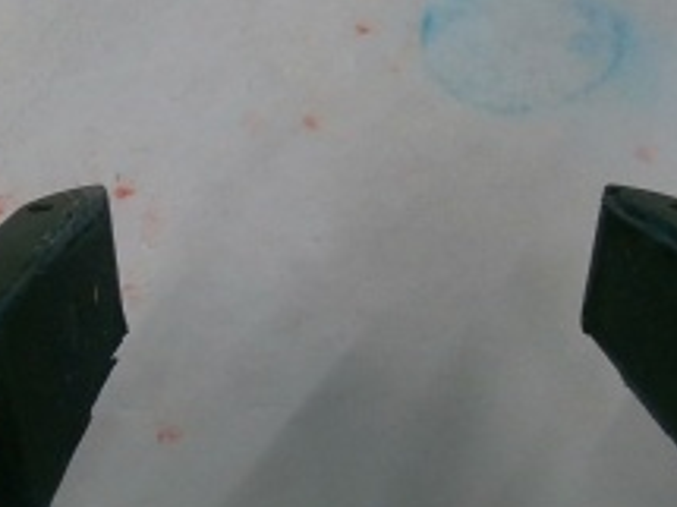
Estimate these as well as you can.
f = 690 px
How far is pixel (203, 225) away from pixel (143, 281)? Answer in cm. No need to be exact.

2

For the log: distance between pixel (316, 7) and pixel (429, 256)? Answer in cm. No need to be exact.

8

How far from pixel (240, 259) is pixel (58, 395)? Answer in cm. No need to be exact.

6

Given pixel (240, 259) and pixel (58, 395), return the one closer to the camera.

pixel (58, 395)

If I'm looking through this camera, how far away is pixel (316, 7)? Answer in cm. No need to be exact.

17

